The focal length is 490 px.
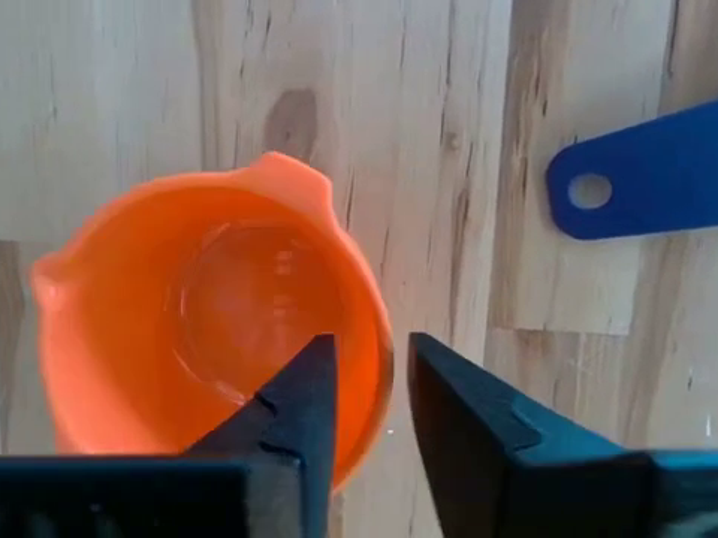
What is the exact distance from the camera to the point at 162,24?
15.2cm

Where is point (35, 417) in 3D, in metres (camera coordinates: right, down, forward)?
(-0.122, 0.056, 0.174)

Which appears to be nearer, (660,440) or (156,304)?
(156,304)

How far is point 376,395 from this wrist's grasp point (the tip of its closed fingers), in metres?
0.009

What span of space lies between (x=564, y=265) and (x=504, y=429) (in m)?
0.10

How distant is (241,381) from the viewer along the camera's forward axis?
0.15 metres

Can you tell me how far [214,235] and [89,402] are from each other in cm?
5.7

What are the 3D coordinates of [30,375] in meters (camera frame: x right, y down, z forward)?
(-0.122, 0.040, 0.172)

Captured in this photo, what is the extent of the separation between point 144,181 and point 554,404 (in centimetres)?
15.5

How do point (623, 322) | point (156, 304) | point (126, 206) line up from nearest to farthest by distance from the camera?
point (126, 206) < point (156, 304) < point (623, 322)

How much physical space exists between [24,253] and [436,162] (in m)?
0.15

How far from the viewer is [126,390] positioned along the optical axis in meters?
0.12

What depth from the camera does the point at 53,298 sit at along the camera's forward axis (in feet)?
0.34

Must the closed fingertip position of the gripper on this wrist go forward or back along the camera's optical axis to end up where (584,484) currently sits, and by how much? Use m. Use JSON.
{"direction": "back", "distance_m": 0.063}

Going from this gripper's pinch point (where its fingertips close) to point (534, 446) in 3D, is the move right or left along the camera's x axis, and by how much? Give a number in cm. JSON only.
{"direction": "right", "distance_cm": 1.8}

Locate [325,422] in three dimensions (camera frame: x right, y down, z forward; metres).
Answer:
(-0.005, 0.023, 0.072)

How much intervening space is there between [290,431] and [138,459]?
30 mm

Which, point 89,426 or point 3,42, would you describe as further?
point 3,42

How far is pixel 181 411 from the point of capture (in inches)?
5.33

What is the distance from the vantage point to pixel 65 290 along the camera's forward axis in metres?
0.10

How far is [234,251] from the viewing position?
0.482 ft

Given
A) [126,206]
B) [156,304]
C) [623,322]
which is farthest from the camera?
[623,322]

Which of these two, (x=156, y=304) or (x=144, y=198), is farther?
(x=156, y=304)

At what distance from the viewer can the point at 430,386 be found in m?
0.09

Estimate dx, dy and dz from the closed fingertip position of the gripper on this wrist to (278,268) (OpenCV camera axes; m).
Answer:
(-0.029, -0.019, 0.039)

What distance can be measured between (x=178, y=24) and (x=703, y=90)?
16.0 cm

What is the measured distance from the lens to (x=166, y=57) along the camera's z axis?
15.3 cm
